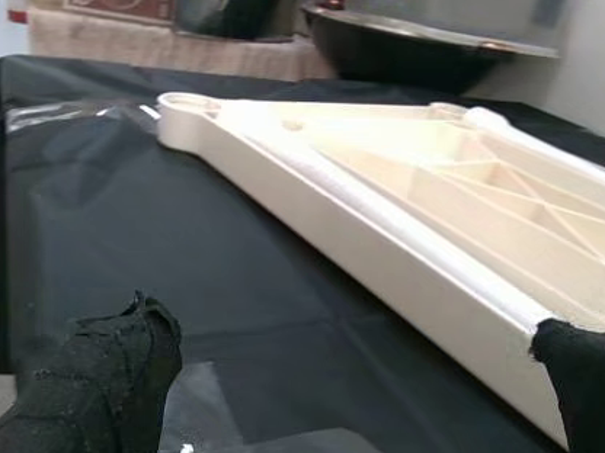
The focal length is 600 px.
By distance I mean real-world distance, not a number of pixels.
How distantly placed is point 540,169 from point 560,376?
1.483 ft

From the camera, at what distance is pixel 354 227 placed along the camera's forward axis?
0.315 metres

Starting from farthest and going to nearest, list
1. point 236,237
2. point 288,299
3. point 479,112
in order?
point 479,112 > point 236,237 > point 288,299

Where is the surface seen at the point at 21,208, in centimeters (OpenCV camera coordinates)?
(-16.5, -1.0, 35.2)

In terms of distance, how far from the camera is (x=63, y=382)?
0.071m

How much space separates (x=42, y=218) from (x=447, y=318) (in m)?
0.231

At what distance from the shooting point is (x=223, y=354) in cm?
25.5

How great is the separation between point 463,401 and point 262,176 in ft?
0.658

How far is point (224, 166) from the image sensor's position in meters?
0.433

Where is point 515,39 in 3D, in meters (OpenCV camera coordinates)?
(0.319, -0.279, 0.889)

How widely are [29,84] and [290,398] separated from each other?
46.4 cm

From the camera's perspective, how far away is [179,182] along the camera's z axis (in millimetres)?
419

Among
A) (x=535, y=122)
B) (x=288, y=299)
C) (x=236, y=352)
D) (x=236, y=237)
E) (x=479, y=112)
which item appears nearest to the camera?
(x=236, y=352)

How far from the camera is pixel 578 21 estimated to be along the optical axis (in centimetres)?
88.7

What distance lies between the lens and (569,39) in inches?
35.52

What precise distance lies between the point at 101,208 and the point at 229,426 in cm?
19.4

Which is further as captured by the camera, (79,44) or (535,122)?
(79,44)

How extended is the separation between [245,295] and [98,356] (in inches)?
8.87

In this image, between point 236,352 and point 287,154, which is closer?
point 236,352

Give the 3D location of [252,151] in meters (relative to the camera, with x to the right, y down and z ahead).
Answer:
(-0.033, -0.049, 0.398)

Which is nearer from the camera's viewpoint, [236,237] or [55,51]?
[236,237]

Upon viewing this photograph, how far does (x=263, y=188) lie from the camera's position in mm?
387

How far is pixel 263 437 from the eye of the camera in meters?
0.215
